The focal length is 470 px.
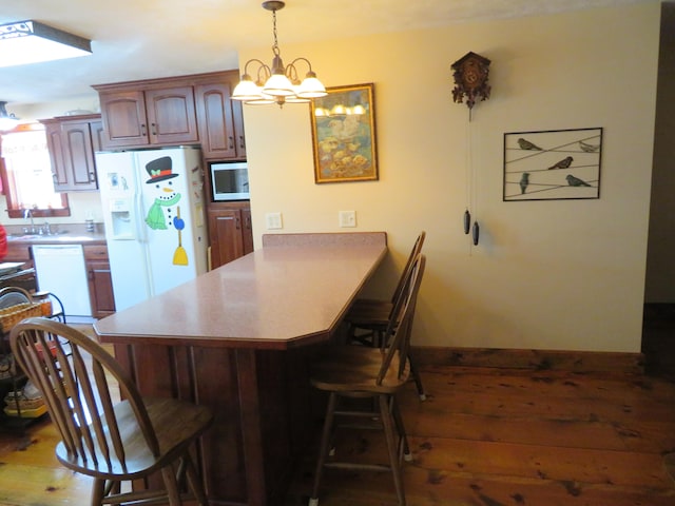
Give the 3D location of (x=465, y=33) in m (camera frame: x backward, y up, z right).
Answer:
(-2.80, 1.32, 0.77)

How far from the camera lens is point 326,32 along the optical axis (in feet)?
9.24

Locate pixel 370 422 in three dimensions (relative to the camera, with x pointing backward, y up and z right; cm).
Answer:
(-246, -89, 17)

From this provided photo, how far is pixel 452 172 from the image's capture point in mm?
2945

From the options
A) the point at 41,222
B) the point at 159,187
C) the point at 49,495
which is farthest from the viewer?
the point at 41,222

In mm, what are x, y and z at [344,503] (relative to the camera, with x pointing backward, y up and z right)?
(-1882, -1006, 28)

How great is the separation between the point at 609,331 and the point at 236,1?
2836 mm

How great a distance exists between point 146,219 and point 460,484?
10.4 ft

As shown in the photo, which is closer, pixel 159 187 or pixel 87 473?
pixel 87 473

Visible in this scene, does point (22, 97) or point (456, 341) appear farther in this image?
point (22, 97)

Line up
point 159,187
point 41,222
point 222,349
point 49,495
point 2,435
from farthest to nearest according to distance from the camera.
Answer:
1. point 41,222
2. point 159,187
3. point 2,435
4. point 49,495
5. point 222,349

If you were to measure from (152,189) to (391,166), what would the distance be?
6.87 feet

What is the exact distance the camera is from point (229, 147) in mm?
3859

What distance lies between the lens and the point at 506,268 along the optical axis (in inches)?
118

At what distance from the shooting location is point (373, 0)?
92.0 inches

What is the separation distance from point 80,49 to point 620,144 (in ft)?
10.4

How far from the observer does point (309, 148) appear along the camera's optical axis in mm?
3123

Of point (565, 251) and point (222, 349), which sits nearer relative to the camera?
point (222, 349)

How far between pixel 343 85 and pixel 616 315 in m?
2.23

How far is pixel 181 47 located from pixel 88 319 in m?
2.83

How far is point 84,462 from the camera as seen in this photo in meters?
1.35

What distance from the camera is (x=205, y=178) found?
13.1ft

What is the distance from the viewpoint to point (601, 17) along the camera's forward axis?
264 centimetres
